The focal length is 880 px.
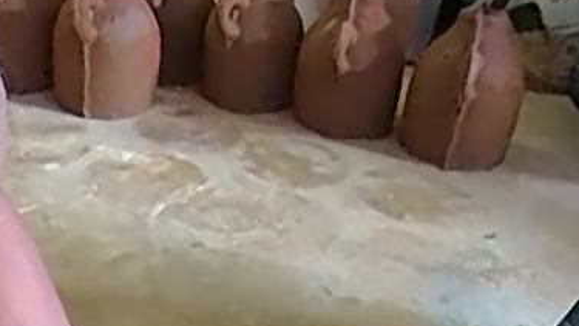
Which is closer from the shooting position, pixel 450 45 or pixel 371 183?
pixel 371 183

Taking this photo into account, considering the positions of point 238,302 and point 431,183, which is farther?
point 431,183

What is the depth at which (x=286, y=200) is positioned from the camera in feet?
3.363

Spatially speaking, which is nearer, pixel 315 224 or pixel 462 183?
pixel 315 224

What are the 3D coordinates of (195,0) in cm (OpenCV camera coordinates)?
(-14.4, -24.9, 134.8)

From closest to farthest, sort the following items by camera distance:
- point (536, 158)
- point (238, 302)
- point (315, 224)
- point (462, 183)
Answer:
point (238, 302) → point (315, 224) → point (462, 183) → point (536, 158)

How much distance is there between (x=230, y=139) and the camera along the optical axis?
1.171m

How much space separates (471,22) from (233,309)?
21.42 inches

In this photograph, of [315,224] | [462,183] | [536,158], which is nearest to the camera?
[315,224]

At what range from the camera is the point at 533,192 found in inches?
43.54

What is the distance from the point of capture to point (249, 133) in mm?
1179

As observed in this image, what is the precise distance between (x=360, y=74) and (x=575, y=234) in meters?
0.383

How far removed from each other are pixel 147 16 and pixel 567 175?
2.022 feet

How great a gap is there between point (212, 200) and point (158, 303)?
20.2 cm

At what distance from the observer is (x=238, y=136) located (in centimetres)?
117.1

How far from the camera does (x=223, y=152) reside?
1.142m

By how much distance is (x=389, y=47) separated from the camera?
126.1cm

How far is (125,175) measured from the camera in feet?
3.406

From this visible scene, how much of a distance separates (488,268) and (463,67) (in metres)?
0.295

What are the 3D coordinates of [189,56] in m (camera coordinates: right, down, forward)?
(-0.150, -0.160, 1.316)

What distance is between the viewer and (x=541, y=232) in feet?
3.342

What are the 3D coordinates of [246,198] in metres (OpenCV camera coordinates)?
(-0.050, 0.041, 1.014)

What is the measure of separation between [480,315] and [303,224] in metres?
0.222
